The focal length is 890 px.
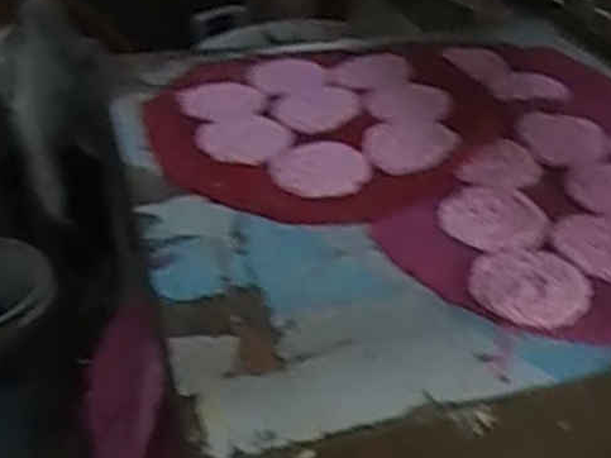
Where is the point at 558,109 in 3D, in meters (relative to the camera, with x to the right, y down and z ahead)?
(0.234, -0.111, 0.811)

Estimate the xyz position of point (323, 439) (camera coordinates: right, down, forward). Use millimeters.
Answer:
(10, 117, 495)

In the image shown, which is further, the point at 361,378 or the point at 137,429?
the point at 137,429

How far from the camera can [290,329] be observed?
578 mm

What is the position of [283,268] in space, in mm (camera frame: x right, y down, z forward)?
(-15, 29, 647)

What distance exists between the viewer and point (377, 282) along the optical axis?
63.3 cm

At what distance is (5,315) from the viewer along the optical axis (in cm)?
165.7

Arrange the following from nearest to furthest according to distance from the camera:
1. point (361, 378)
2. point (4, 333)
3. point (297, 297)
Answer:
point (361, 378), point (297, 297), point (4, 333)

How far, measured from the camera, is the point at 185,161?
76.3cm

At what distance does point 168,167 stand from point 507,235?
290 millimetres

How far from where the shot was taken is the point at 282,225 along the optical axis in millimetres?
698

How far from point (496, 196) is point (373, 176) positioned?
0.351 ft

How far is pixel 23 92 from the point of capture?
1.891m

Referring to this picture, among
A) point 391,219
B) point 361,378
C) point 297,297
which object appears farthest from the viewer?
point 391,219

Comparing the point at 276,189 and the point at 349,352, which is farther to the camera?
the point at 276,189

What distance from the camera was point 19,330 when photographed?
5.513 feet

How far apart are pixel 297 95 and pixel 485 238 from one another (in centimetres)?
28.3

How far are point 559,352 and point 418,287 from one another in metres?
0.114

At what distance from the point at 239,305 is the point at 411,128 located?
0.276 metres

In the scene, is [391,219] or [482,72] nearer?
[391,219]

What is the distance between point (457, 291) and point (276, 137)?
9.72 inches

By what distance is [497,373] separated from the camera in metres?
0.536

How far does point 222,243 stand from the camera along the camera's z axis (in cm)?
66.1
